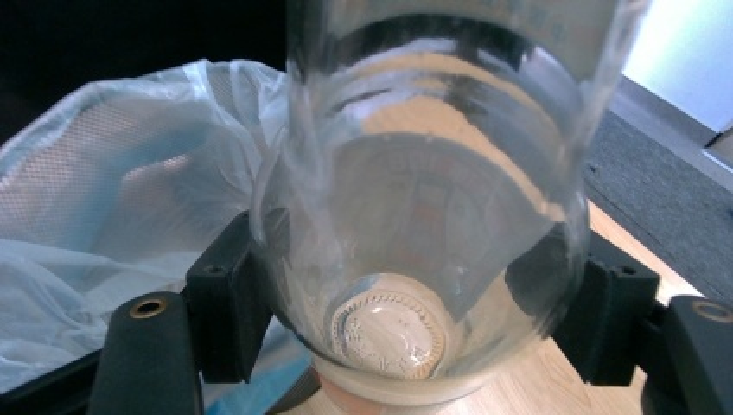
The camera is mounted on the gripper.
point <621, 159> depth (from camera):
1.46 m.
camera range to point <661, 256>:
1.20 m.
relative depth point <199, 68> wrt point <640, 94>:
-1.30 m.
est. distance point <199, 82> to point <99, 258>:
0.16 m.
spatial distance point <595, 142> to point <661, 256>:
0.52 m.
